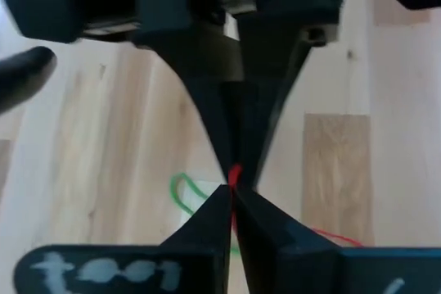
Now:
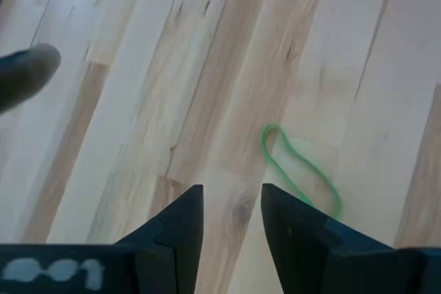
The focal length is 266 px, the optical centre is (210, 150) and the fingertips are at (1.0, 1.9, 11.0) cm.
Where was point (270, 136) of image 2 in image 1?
[179, 184]
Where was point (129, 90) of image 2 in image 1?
[39, 162]
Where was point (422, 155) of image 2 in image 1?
[305, 175]
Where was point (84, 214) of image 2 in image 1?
out of view
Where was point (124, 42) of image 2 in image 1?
[26, 114]
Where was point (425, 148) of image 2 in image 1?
[306, 169]
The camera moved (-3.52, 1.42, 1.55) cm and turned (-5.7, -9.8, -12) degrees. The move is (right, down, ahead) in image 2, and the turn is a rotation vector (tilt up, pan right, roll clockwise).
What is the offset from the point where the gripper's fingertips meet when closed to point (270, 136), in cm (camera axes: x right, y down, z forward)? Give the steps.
Same point in image 1: (179, 184)
Lens distortion: small
Without the rotation = (179, 184) rotated by (5.7, 9.8, 12) degrees = (221, 155)
Shift in x = 221 − 270 = -49 px
Pixels from centre = 221 − 210 = 11 px
Depth = (focal length × move right − pixels from centre × move ahead) / shift = (266 × (-3.52) − 11 × 1.55) / (-49) = (-936.32 − 17.05) / (-49) = -953.37 / (-49) = 19.5 cm
Right of the camera = (x − centre x) × depth / focal length = (270 − 210) × 19.5 / 266 = 4.4 cm
Down from the camera = (y − centre y) × depth / focal length = (136 − 150) × 19.5 / 266 = -1.0 cm
From the fingertips = (right, down, depth) − fingertips = (4.4, -1.0, 19.5) − (1.0, 1.9, 11.0) = (3.4, -2.9, 8.5) cm
If I closed now, would that point be between the fingertips? no
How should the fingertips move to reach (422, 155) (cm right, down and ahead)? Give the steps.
Same point in image 1: (305, 175)
Lens distortion: small
Without the rotation = (305, 175) rotated by (5.7, 9.8, 12) degrees = (354, 175)
Shift in x = 354 − 422 = -68 px
Pixels from centre = 354 − 210 = 144 px
Depth = (focal length × move right − pixels from centre × move ahead) / shift = (266 × (-3.52) − 144 × 1.55) / (-68) = (-936.32 − 223.2) / (-68) = -1159.52 / (-68) = 17.1 cm
Right of the camera ≈ 13.8 cm
Down from the camera ≈ 0.3 cm
From the fingertips = (right, down, depth) − fingertips = (13.8, 0.3, 17.1) − (1.0, 1.9, 11.0) = (12.8, -1.6, 6.1) cm
If I closed now, would that point be between the fingertips? no
